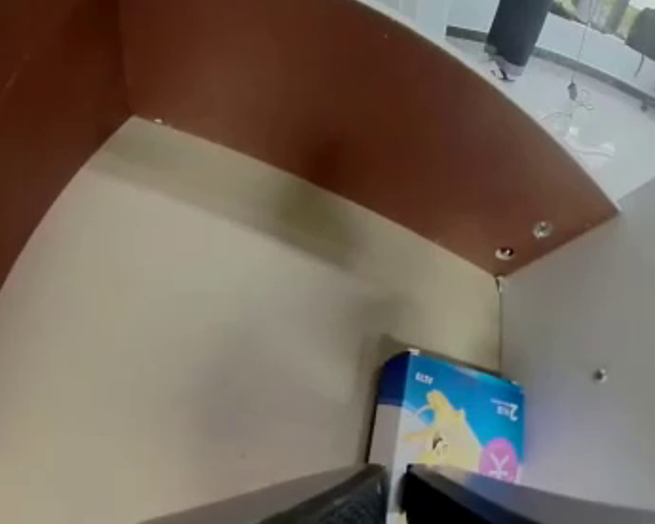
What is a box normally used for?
Holding or packaging things

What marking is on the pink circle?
The pink circle has a white symbol that looks like a Y or a yen sign.

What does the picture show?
A blue and white box with a yellow design sits in the corner of a compartment with brown and pale walls, with dark gripper fingers in front of it.

Say which is nearer to the lens: pixel (363, 118) or the small blue box located at (454, 412).
the small blue box located at (454, 412)

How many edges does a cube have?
A cube has 12 edges.

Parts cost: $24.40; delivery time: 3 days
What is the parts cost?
The parts cost is $24.40.

